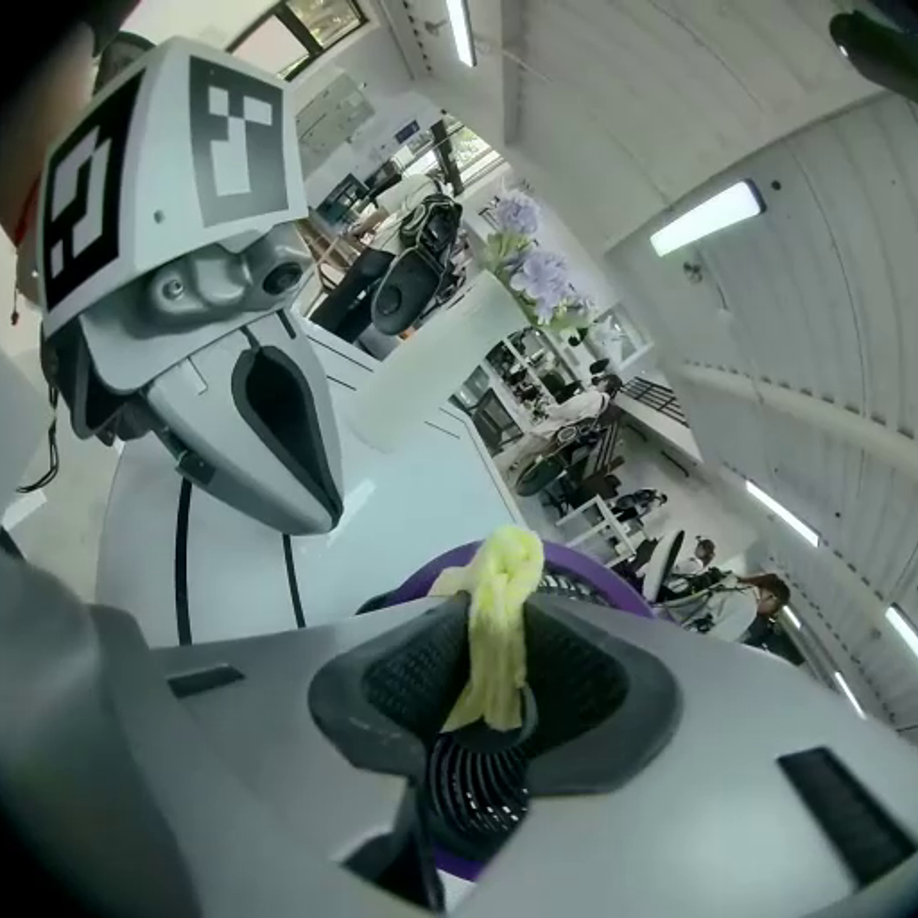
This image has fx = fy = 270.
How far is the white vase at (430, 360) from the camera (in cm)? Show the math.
Actual size ≈ 7.9 cm
Edges: (409, 338), (458, 389)
Apparent size = √((458 − 409)² + (389 − 338)²) = 71 px
Distance from the camera = focal length × actual size ÷ apparent size = 270 × 7.9 ÷ 71 = 30.0 cm
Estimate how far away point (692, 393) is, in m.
3.481
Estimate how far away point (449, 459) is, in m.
0.489
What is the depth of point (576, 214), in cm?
255.2
